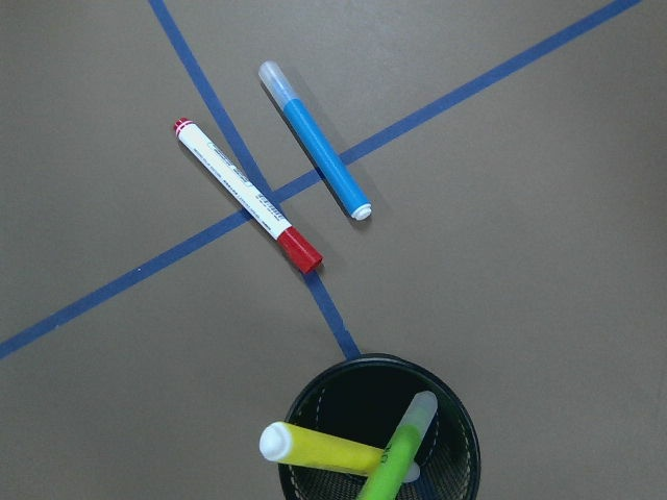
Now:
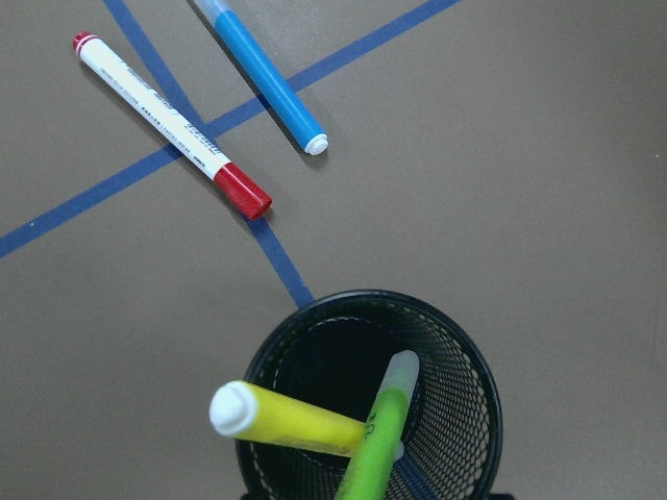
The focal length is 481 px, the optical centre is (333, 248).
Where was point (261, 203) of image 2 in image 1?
[313, 261]
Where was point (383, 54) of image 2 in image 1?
[423, 132]
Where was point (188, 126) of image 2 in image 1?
[258, 196]
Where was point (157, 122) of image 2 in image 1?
[235, 192]
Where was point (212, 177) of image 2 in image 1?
[276, 238]
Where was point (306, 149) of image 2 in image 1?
[353, 215]
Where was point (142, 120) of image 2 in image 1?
[223, 189]
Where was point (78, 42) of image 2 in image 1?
[178, 126]
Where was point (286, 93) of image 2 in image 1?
[338, 168]
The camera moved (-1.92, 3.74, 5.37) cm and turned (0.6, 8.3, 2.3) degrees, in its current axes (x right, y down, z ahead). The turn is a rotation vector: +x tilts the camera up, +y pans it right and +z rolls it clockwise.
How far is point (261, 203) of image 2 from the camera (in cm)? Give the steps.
Same point in image 1: (313, 261)
Lens distortion: small
With the camera's turn undone = (313, 261) rotated by (-0.6, -8.3, -2.3) degrees = (243, 269)
Parallax in y = 269 - 203 = 66 px
Pixels from centre = 269 - 248 = 21 px
Depth = (focal length * move down - pixels from centre * move ahead) / parallax = (481 * 3.74 - 21 * 5.37) / 66 = (1798.94 - 112.77) / 66 = 1686.17 / 66 = 25.5 cm
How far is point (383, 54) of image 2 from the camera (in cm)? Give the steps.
Same point in image 1: (423, 132)
Lens distortion: small
With the camera's turn undone = (423, 132) rotated by (-0.6, -8.3, -2.3) degrees = (348, 137)
Parallax in y = 137 - 54 = 83 px
Pixels from centre = 137 - 248 = -111 px
Depth = (focal length * move down - pixels from centre * move ahead) / parallax = (481 * 3.74 - (-111) * 5.37) / 83 = (1798.94 - (-596.07)) / 83 = 2395.01 / 83 = 28.9 cm
